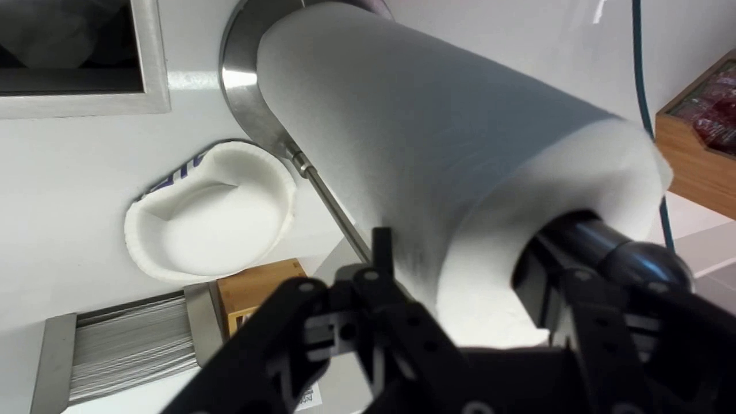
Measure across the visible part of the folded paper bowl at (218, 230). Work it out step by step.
True size ≈ 11.2 cm
Opposite edges: (178, 170), (248, 267)
Size in pixels = √((248 - 178)² + (267 - 170)²) = 120 px
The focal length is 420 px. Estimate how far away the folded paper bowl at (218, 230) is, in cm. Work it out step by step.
Depth = focal length × true size / size in pixels = 420 × 11.2 / 120 = 39.2 cm
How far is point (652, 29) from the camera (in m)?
0.57
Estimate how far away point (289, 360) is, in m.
0.10
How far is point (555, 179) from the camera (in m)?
0.13
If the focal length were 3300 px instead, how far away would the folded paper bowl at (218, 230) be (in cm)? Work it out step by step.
Depth = focal length × true size / size in pixels = 3300 × 11.2 / 120 = 308.0 cm
